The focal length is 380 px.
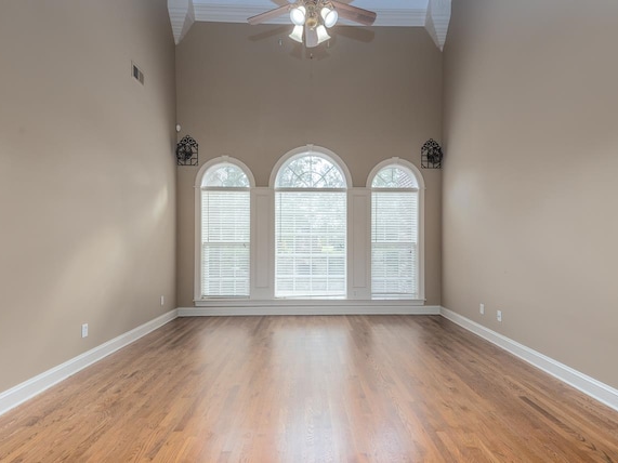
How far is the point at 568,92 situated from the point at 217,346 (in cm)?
420

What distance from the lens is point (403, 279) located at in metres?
5.97

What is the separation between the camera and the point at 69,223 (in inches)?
133

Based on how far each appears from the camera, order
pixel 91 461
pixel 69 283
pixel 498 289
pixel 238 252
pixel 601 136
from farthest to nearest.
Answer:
1. pixel 238 252
2. pixel 498 289
3. pixel 69 283
4. pixel 601 136
5. pixel 91 461

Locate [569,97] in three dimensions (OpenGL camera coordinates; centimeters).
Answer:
(220, 113, -308)

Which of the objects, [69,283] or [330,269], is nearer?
[69,283]

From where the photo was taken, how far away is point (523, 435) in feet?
7.31

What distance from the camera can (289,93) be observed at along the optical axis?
5.94 m

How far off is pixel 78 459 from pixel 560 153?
408 cm

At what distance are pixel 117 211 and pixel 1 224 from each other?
153cm

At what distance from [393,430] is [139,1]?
5392mm

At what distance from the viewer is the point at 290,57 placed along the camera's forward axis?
5941 millimetres

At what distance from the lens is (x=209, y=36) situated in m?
5.91

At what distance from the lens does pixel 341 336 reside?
4.58 metres

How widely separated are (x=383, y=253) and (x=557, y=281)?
2.92 m

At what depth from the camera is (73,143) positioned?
3.43 m

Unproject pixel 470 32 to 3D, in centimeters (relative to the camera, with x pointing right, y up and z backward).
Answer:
(215, 265, -492)

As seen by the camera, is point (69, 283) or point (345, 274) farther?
point (345, 274)

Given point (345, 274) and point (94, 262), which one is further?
point (345, 274)

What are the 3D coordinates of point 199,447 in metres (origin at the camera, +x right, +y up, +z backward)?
(-0.62, -1.23, -2.16)

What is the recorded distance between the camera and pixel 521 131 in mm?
3749

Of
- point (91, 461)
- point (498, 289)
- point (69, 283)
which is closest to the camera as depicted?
point (91, 461)

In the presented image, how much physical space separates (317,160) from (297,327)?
104 inches
